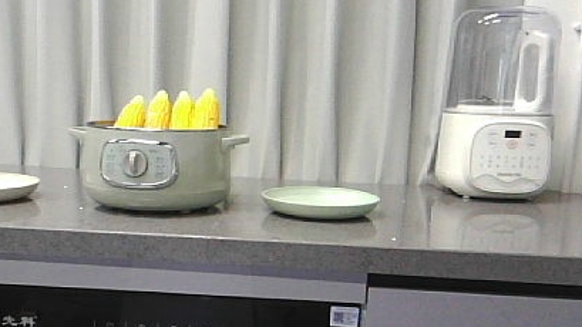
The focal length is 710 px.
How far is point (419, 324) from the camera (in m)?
0.990
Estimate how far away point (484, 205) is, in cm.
136.9
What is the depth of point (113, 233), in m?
1.016
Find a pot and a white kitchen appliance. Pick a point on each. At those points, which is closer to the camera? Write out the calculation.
Pot: pixel (135, 169), depth ≈ 112.9 cm
White kitchen appliance: pixel (495, 120), depth ≈ 135.1 cm
Depths: 112.9 < 135.1
Closer: pot
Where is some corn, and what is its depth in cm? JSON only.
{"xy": [133, 117], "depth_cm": 124.4}
